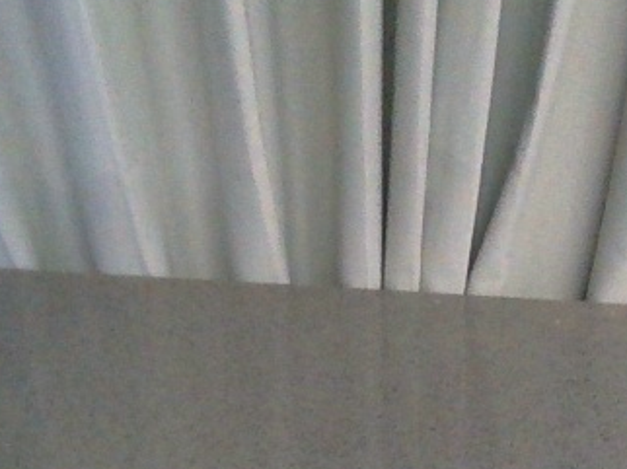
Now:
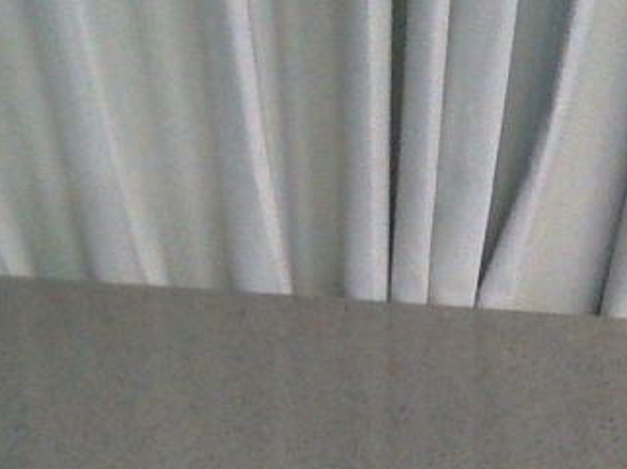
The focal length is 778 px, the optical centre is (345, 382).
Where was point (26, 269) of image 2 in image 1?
[32, 263]
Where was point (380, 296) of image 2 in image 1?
[374, 285]
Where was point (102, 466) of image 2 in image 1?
[108, 443]
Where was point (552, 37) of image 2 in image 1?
[535, 33]
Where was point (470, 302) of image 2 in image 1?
[460, 290]
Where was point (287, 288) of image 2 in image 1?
[285, 279]
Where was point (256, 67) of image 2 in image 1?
[252, 63]
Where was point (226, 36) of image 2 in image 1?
[224, 33]
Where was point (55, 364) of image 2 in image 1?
[61, 350]
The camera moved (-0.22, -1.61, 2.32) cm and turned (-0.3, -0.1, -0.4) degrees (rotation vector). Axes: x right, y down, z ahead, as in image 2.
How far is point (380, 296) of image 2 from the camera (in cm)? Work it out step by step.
Same point in image 1: (374, 285)
Lens distortion: small
Corrected for the turn = (374, 285) rotated by (0.3, 0.1, 0.4) degrees = (376, 281)
Disparity in y = 281 − 296 = -15 px
Pixels from centre = 281 − 382 = -101 px
Depth = (focal length × move down − pixels from centre × move ahead) / disparity = (778 × (-1.61) − (-101) × 2.32) / (-15) = (-1252.58 − (-234.32)) / (-15) = -1018.26 / (-15) = 67.9 cm
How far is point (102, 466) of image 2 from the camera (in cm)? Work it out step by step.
Same point in image 1: (108, 443)
Lens distortion: small
Corrected for the turn = (108, 443) rotated by (0.3, 0.1, 0.4) degrees = (109, 437)
Disparity in y = 437 − 466 = -29 px
Pixels from centre = 437 − 382 = 55 px
Depth = (focal length × move down − pixels from centre × move ahead) / disparity = (778 × (-1.61) − 55 × 2.32) / (-29) = (-1252.58 − 127.6) / (-29) = -1380.18 / (-29) = 47.6 cm
